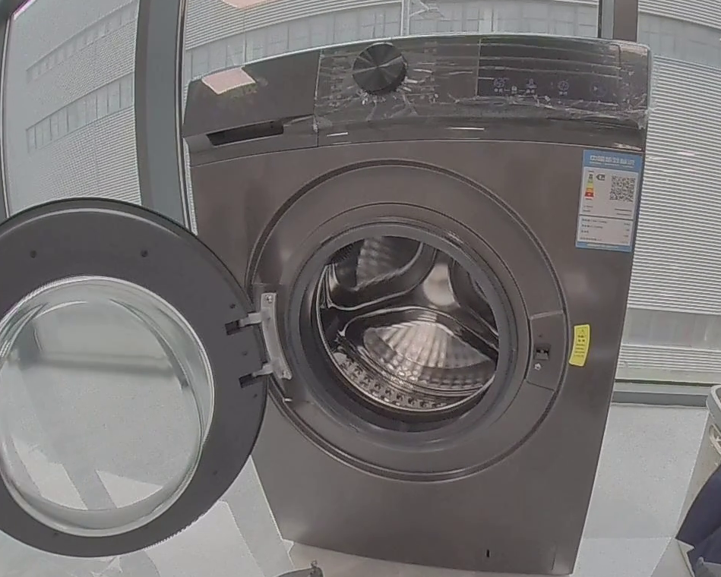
Where along the depth axis is the spot at x=668, y=45, counting from the camera? -> Roughly 86.7cm.
Quick one: depth of the spot at x=357, y=224? -> Roughly 50.4cm.
Compute the depth of the spot at x=456, y=489 in camera coordinates. -> Roughly 54.3cm.
Less than 18cm from the camera: is that where the spot at x=616, y=250 is? -> No.
Depth-wise, the spot at x=429, y=94 or the spot at x=555, y=542: which comes first? -> The spot at x=429, y=94.
Estimate the camera's range to the spot at x=425, y=177. -> Roughly 45.4cm.
